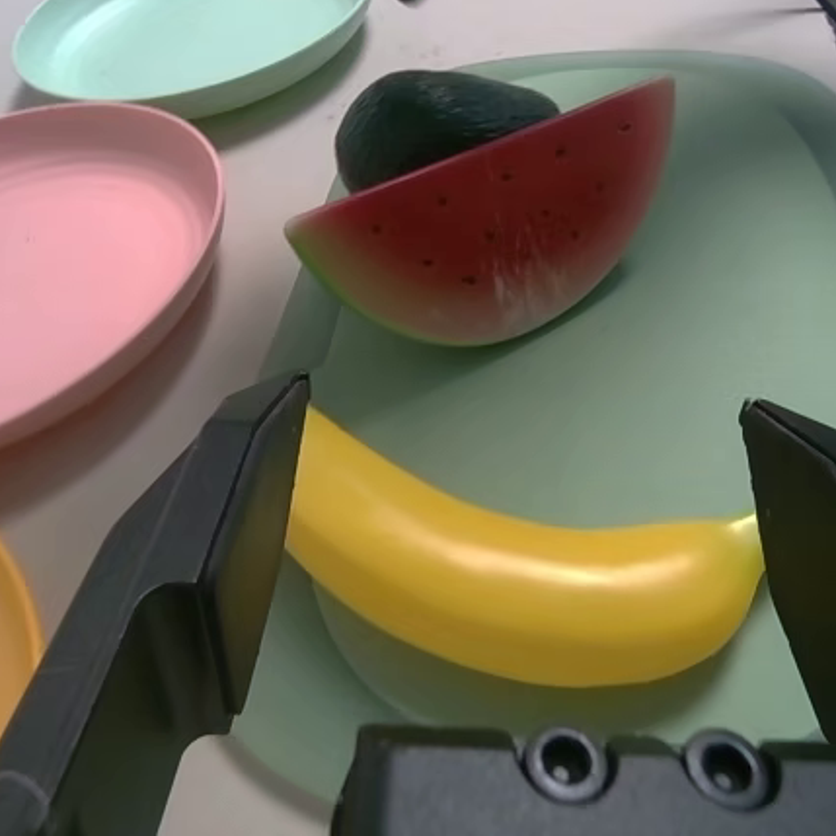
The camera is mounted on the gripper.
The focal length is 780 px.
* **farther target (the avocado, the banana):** The avocado
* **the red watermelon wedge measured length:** 0.10 m
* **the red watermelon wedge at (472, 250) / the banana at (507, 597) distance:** 0.10 m
